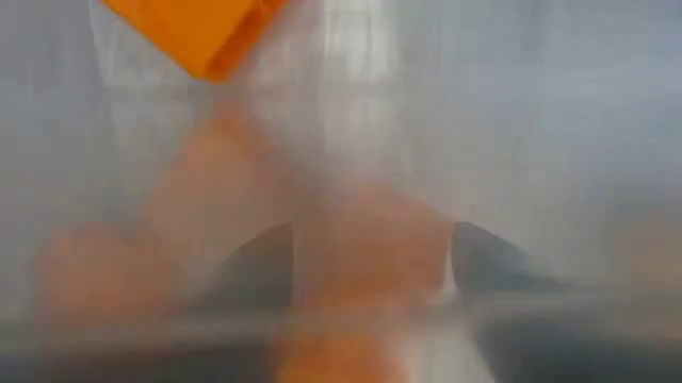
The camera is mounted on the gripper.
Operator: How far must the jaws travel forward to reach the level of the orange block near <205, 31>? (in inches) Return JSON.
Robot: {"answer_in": 1.2}
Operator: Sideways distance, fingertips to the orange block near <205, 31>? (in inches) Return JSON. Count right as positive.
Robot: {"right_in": -2.2}
